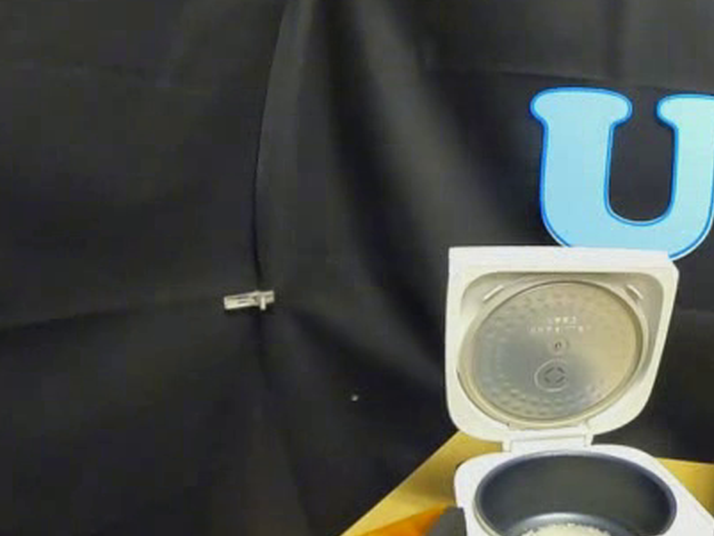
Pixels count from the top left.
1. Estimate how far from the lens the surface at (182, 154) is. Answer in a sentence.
Seen from the camera, the surface at (182, 154) lies at a depth of 932 millimetres.
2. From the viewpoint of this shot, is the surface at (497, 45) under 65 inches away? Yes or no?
Yes.
